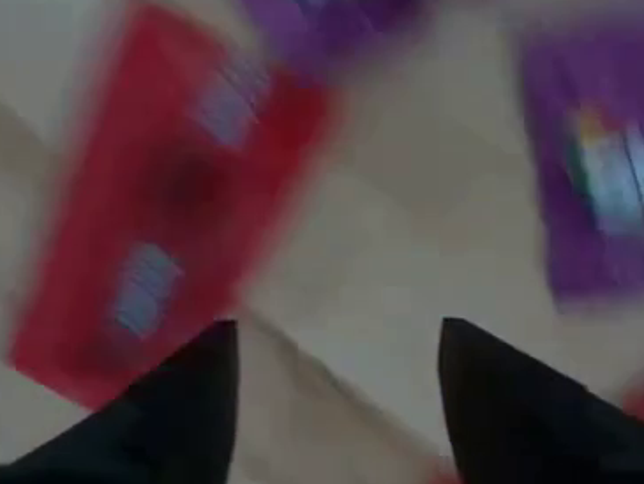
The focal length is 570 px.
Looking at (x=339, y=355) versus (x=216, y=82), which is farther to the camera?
(x=339, y=355)

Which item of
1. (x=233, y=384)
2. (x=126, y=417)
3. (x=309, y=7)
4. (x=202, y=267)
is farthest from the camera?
(x=202, y=267)

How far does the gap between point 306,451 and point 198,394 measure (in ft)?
0.373

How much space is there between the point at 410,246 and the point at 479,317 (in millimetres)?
28

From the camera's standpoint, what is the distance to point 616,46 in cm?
13.5

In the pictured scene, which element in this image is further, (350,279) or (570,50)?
(350,279)

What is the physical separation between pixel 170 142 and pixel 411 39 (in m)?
0.065

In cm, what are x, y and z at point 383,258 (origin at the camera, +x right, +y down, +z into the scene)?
(1.6, 0.4, 15.6)

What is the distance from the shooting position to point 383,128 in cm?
14.5

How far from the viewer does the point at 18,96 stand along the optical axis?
0.475 feet

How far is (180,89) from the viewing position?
0.467 ft

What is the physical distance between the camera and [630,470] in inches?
2.23

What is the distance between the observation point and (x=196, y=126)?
145 millimetres

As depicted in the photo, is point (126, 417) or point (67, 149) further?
point (67, 149)

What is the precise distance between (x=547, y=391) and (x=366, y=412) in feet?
0.336

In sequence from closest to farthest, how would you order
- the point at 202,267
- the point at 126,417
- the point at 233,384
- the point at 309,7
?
1. the point at 126,417
2. the point at 233,384
3. the point at 309,7
4. the point at 202,267

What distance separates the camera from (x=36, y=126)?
0.147m

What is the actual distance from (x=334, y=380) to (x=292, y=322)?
22 mm

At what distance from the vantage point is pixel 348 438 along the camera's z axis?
0.573 feet

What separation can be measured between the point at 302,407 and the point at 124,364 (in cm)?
5.5

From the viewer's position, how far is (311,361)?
0.167m

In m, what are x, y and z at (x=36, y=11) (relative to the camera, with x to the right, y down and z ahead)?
(-0.072, -0.058, 0.138)

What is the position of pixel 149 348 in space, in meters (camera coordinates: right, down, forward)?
(-0.051, 0.031, 0.165)
